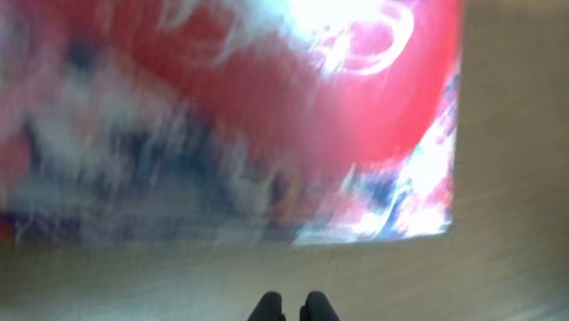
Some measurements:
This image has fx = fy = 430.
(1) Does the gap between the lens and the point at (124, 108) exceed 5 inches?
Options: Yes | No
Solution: No
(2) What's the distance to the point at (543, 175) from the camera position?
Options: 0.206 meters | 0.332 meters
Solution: 0.206 meters
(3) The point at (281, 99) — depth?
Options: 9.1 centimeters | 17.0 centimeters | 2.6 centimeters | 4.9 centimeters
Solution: 9.1 centimeters
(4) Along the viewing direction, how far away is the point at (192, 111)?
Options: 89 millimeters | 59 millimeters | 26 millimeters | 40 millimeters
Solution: 89 millimeters
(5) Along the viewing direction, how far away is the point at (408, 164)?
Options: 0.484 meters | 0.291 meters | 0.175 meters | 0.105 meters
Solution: 0.105 meters
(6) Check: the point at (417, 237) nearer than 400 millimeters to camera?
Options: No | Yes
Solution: Yes
